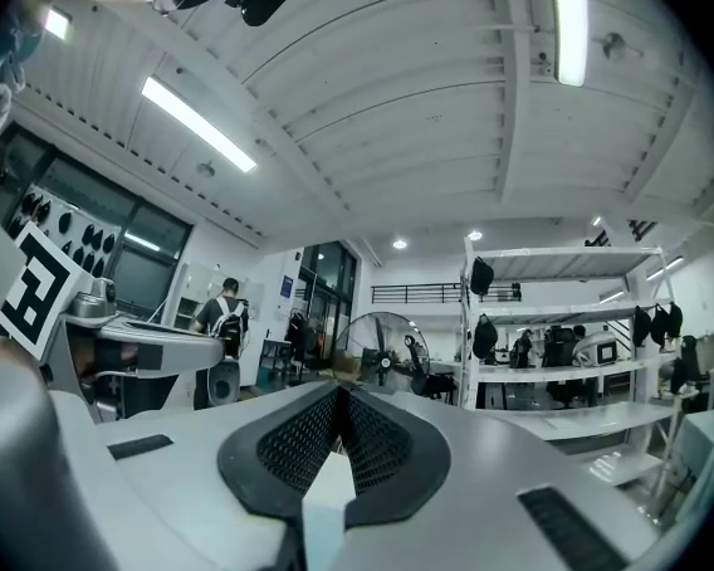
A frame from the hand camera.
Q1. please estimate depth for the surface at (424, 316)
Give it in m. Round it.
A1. Approximately 6.91 m.

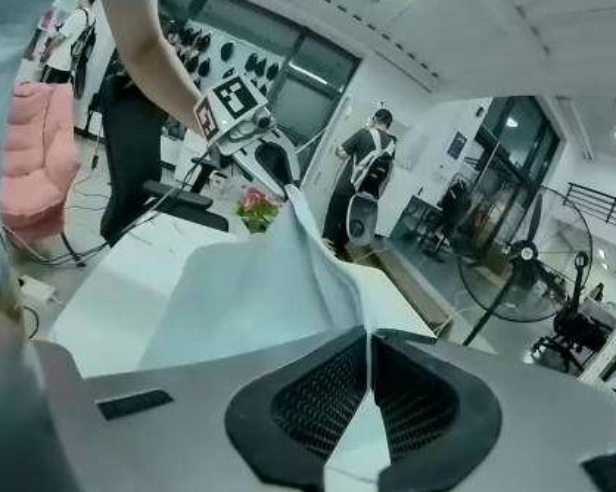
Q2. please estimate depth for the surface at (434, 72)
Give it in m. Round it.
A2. Approximately 2.34 m.

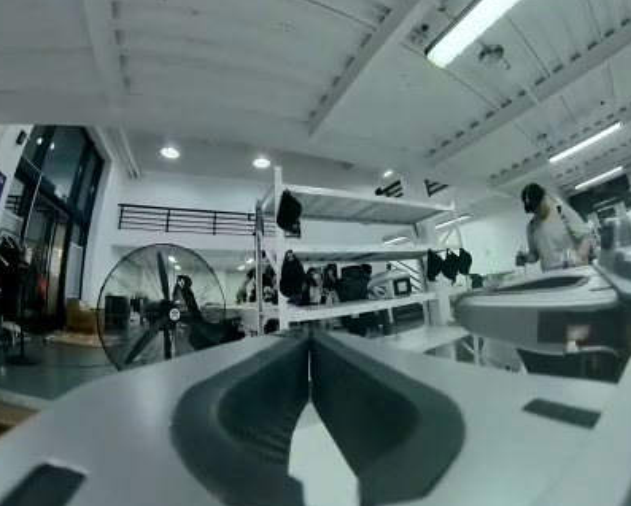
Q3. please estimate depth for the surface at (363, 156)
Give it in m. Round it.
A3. Approximately 2.74 m.

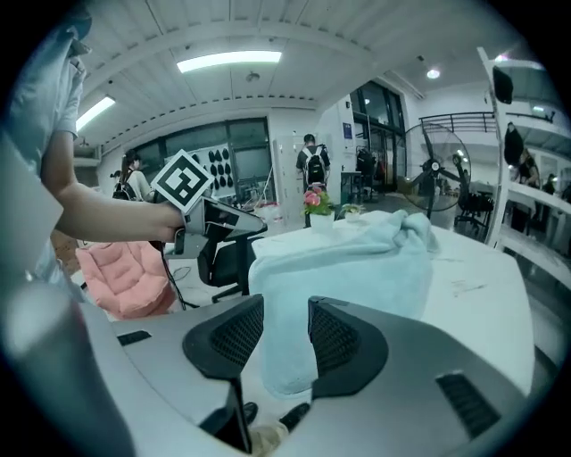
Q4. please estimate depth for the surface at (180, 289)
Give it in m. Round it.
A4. Approximately 1.22 m.

